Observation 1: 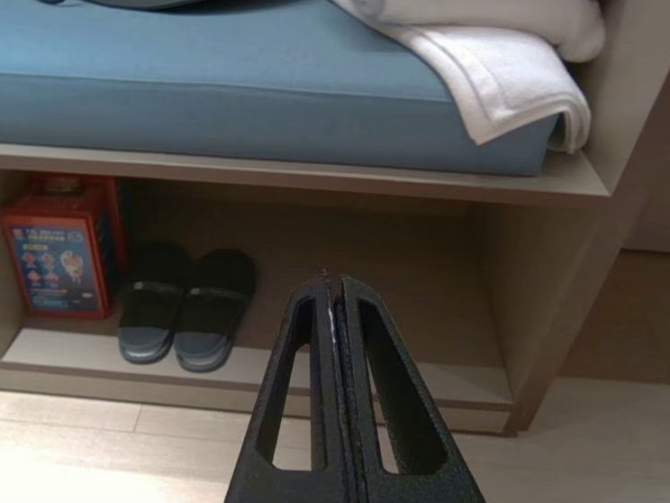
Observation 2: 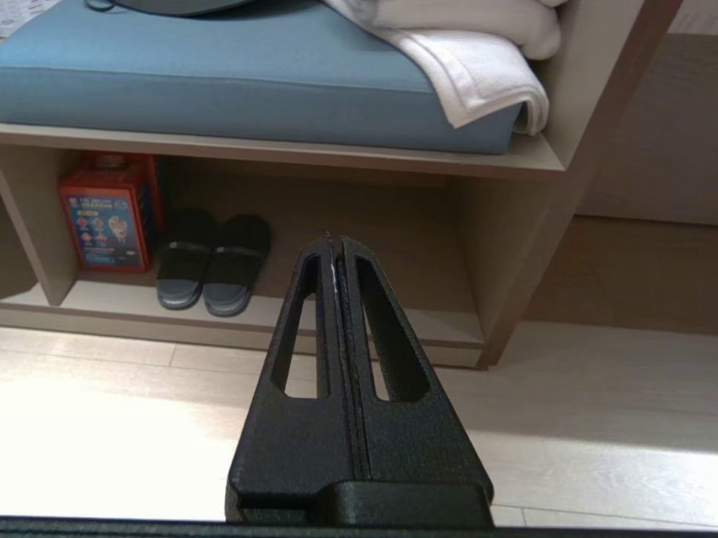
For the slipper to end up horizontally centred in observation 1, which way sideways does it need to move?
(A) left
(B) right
B
